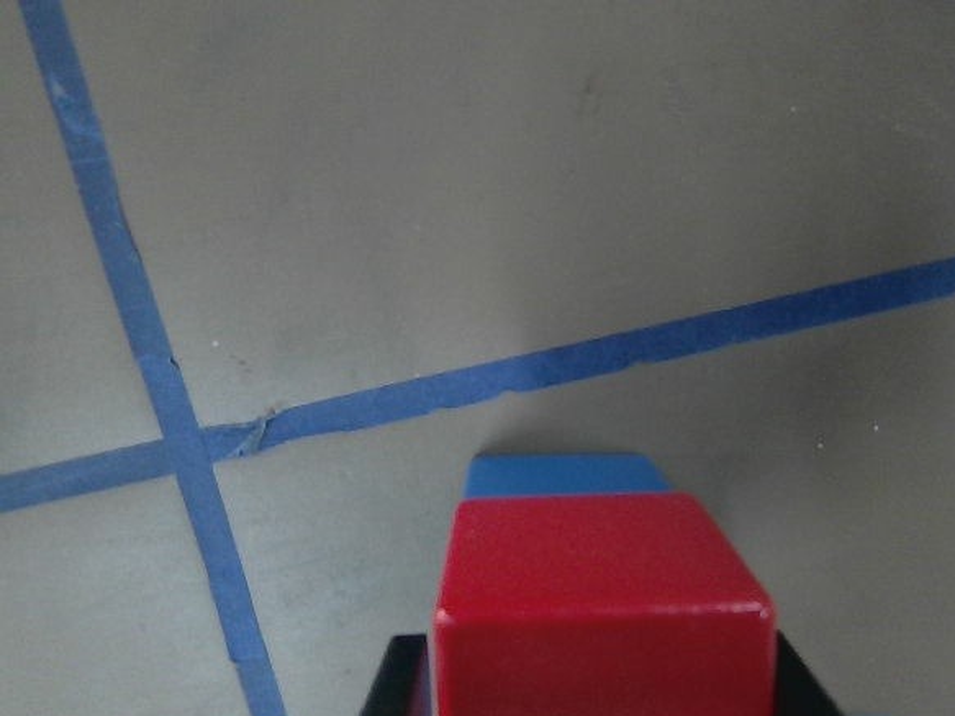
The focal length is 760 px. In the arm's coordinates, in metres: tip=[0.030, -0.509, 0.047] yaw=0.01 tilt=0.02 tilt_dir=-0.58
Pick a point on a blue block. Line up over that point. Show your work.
Blue block: pixel (565, 474)
Going straight down, the gripper lands at: (567, 579)
Gap right in the image ≈ -0.002 m
Gap up in the image ≈ 0.033 m
Image right, in the arm's axes = (cos(yaw), sin(yaw)) = (cos(0.01), sin(0.01)) = (1.000, 0.010)
Image up, in the arm's axes = (-sin(yaw), cos(yaw)) = (-0.010, 1.000)
Move = gap right · image right + gap up · image up = -0.002 · (1.000, 0.010) + 0.033 · (-0.010, 1.000) = (-0.002, 0.033) m
New position = tip + move = (0.030, -0.509) + (-0.002, 0.033) = (0.028, -0.476) m
Distance to move = √((-0.002)² + 0.033²) = 0.033 m
Already lined up (within 0.02 m)? 0.033 ≥ 0.02, so no
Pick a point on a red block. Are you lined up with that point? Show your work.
Red block: pixel (601, 657)
Going straight down, the gripper lands at: (567, 579)
Gap right in the image ≈ -0.002 m
Gap up in the image ≈ 0.025 m, ignoring height (the point only appears below the landing spot because of the viewpoint)
Image right, in the arm's axes = (cos(yaw), sin(yaw)) = (cos(0.01), sin(0.01)) = (1.000, 0.010)
Image up, in the arm's axes = (-sin(yaw), cos(yaw)) = (-0.010, 1.000)
Move = gap right · image right + gap up · image up = -0.002 · (1.000, 0.010) + 0.025 · (-0.010, 1.000) = (-0.002, 0.025) m
New position = tip + move = (0.030, -0.509) + (-0.002, 0.025) = (0.028, -0.484) m
Distance to move = √((-0.002)² + 0.025²) = 0.025 m
Lined up (within 0.02 m)? 0.025 ≥ 0.02, so no
